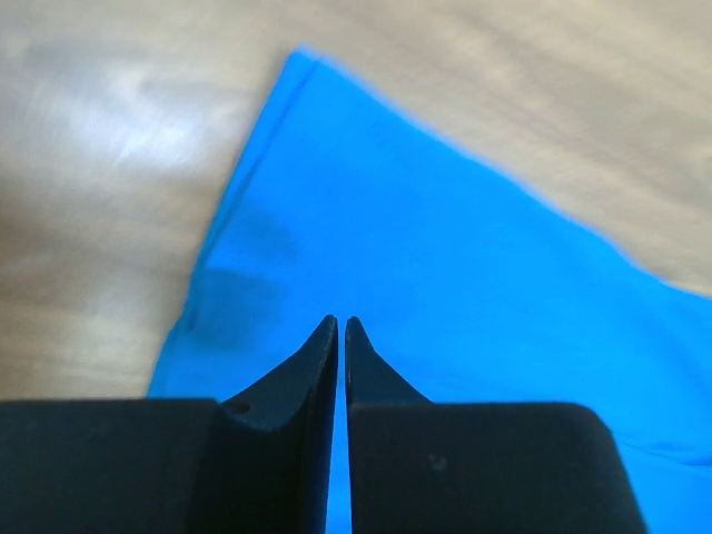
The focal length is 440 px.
What's the camera's distance to the spot at [648, 391]? No need to be exact.
Answer: The camera depth at the spot at [648, 391] is 274 millimetres.
I want the depth gap: how far behind the spot at [196, 25] is the spot at [352, 283]? No need to be exact.
Answer: Relative to the camera, the spot at [352, 283] is deeper than the spot at [196, 25] by 36 millimetres.
Compute the depth of the spot at [183, 483] in camera coordinates. No need to be exact.
Answer: Along the camera's viewing axis, the spot at [183, 483] is 30 millimetres out.
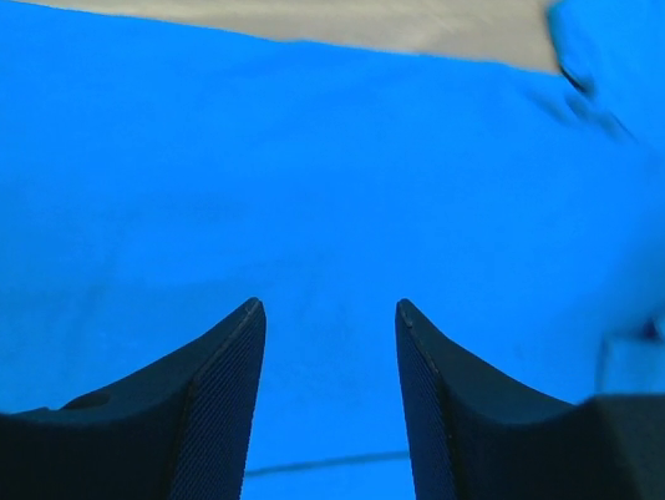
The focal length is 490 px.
What's the camera's distance to the spot at [379, 192]? No need to be exact.
Answer: The camera depth at the spot at [379, 192] is 264 millimetres.
Compute the depth of the spot at [512, 74] in camera coordinates. No need to be exact.
Answer: Along the camera's viewing axis, the spot at [512, 74] is 279 millimetres out.
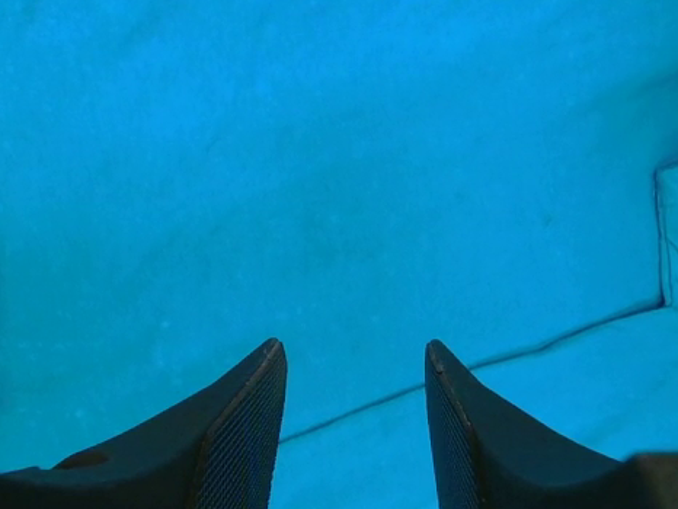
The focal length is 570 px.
What's the camera's distance to the spot at [515, 217]? No need to be exact.
Answer: The camera depth at the spot at [515, 217] is 269 millimetres.
Compute the depth of the spot at [469, 293] in camera coordinates. No need to be exact.
Answer: Along the camera's viewing axis, the spot at [469, 293] is 267 millimetres out.
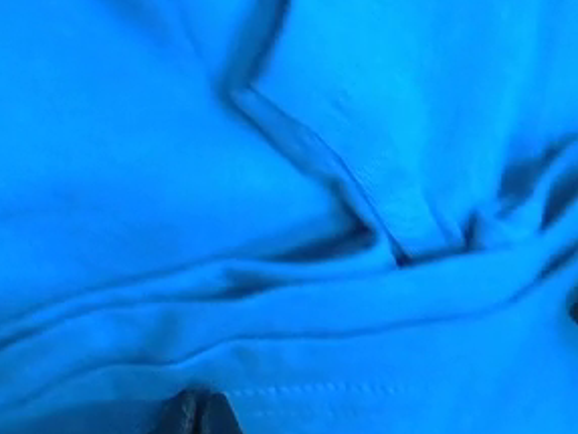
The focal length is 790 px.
What's the camera's distance to the spot at [37, 166]? No need to be exact.
Answer: The camera depth at the spot at [37, 166] is 124 millimetres.
Compute the depth of the spot at [494, 71] in camera coordinates. No need to be exact.
Answer: Along the camera's viewing axis, the spot at [494, 71] is 170 millimetres out.
